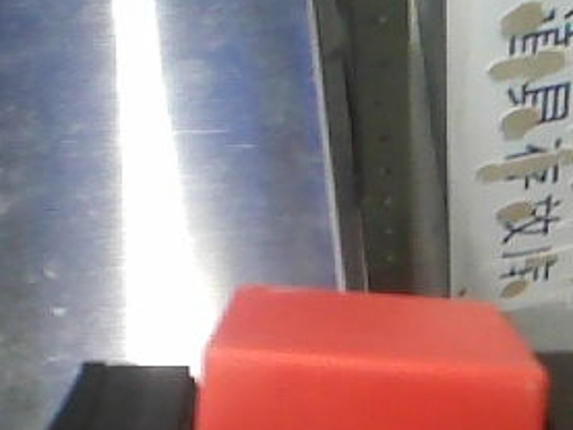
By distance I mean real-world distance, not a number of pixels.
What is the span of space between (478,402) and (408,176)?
859 millimetres

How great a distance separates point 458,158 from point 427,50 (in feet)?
0.359

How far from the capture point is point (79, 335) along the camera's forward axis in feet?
1.114

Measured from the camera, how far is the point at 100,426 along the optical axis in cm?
10.1

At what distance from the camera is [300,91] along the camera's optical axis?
0.394 metres

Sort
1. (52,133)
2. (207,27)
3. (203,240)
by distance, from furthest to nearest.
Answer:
(207,27) > (52,133) > (203,240)

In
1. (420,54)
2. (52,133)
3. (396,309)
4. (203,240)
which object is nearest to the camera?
(396,309)

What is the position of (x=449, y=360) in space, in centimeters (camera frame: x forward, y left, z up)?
(9.7, -1.5, -1.4)

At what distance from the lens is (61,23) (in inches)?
16.92

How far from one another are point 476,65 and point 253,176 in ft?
1.867

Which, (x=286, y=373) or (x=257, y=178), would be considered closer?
(x=286, y=373)

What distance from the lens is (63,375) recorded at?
0.332 m

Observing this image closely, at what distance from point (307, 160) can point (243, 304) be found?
26.4 cm

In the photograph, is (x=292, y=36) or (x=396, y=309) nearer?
(x=396, y=309)

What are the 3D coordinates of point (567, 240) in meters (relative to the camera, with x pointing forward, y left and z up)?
(1.116, -0.310, -0.029)

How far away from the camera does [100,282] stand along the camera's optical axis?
0.351 m

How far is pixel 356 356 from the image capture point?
0.096 meters

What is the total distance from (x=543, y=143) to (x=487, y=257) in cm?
17.7

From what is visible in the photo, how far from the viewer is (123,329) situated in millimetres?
340

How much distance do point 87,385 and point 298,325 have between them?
0.88 inches

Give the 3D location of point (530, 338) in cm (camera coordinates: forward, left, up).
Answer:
(119.1, -28.5, -14.4)

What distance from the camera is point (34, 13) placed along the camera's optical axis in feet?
1.430

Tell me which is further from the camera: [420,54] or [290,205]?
[420,54]
